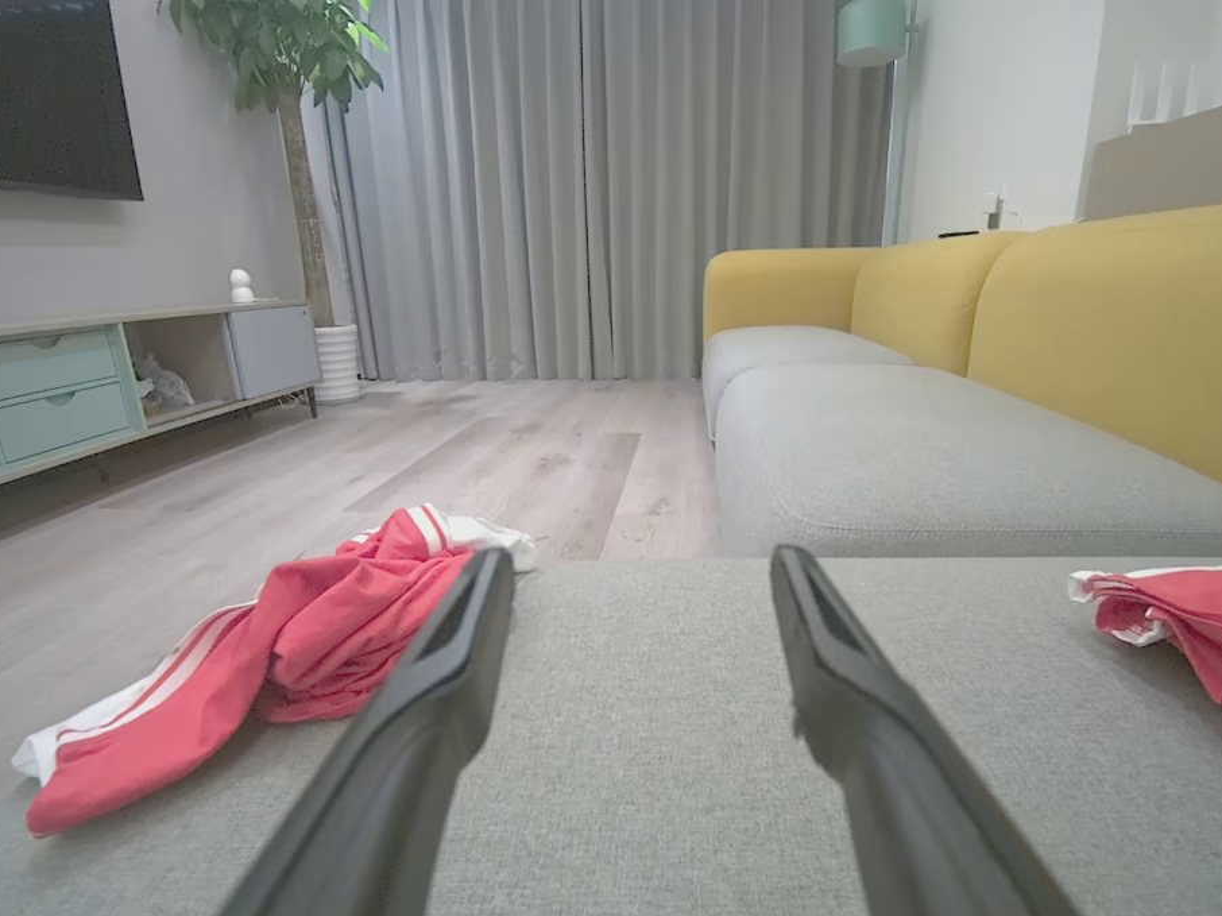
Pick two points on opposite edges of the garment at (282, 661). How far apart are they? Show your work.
Physical span: about 27.5 cm
Edges: (34, 833), (486, 522)
Apparent span = sqrt((486 - 34)^2 + (833 - 522)^2) = 549 px
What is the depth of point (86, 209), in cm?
208.7
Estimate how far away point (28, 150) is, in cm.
179.1
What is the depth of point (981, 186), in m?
2.24
